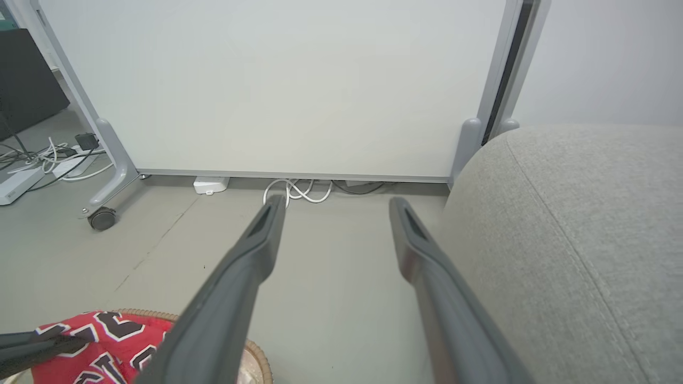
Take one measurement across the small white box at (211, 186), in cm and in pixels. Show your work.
Actual size ≈ 9.8 cm
Endpoints: (193, 186), (227, 186)
Apparent size = 227 - 193 = 34 px
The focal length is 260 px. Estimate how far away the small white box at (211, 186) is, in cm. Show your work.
Depth = focal length · actual size / apparent size = 260 · 9.8 / 34 = 74.9 cm
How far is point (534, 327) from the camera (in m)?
0.177
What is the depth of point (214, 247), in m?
0.631
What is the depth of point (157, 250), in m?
0.628
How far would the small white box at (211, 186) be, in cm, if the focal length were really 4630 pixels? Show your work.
Depth = focal length · actual size / apparent size = 4630 · 9.8 / 34 = 1334.5 cm
